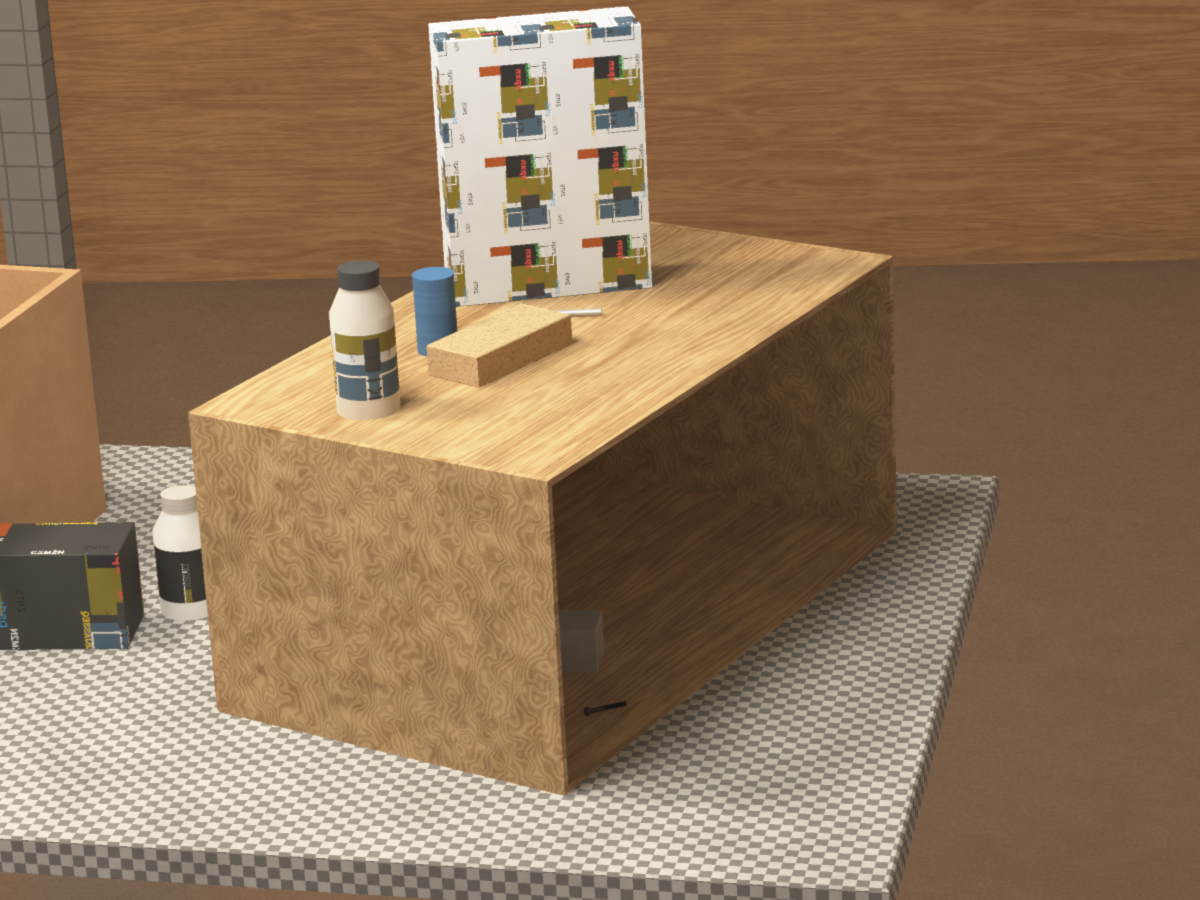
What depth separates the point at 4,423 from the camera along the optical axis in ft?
9.187

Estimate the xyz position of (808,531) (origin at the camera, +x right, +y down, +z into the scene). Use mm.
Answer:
(173, 68, 2865)

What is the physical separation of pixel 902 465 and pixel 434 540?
2507mm

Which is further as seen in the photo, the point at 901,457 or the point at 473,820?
the point at 901,457

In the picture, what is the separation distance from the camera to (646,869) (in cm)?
235.0

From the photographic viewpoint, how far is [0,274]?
292.6 cm

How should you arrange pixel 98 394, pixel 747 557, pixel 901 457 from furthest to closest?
pixel 98 394 → pixel 901 457 → pixel 747 557

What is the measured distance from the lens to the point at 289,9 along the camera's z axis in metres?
5.600

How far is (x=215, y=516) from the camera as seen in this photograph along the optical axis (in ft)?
8.338

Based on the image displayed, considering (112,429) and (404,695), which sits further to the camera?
(112,429)

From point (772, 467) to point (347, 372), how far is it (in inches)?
21.22

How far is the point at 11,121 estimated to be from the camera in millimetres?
4291

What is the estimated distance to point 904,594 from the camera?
9.027 ft

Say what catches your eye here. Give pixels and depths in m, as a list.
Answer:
- cube (581,639): 2.623 m

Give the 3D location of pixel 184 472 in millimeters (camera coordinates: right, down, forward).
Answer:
(-369, 20, 3066)

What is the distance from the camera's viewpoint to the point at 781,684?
8.559 ft

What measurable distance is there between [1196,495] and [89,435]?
2182 millimetres

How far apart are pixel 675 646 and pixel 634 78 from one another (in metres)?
0.440
